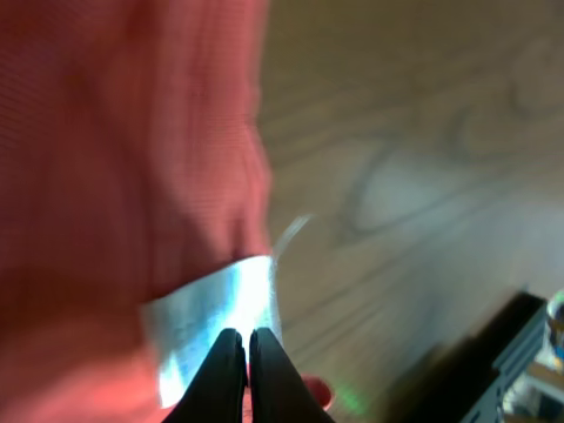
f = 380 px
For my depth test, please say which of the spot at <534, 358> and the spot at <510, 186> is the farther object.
spot at <534, 358>
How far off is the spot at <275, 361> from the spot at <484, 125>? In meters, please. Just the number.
0.250
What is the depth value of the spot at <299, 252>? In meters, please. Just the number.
0.180
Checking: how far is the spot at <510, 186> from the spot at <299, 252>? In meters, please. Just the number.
0.220
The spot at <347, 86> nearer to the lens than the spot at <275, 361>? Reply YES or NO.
NO
